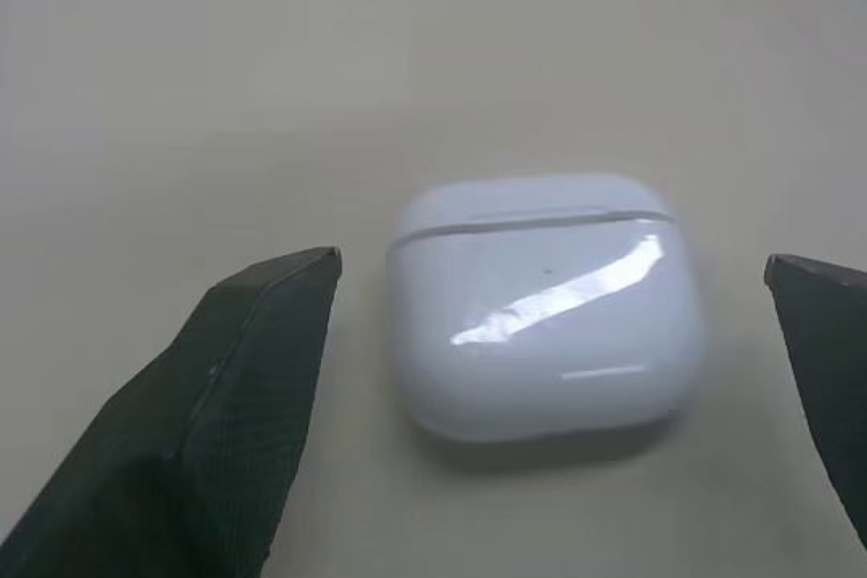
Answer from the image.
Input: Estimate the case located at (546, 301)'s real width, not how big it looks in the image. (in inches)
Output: 1.7
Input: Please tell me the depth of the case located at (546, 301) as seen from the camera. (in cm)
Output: 9.0
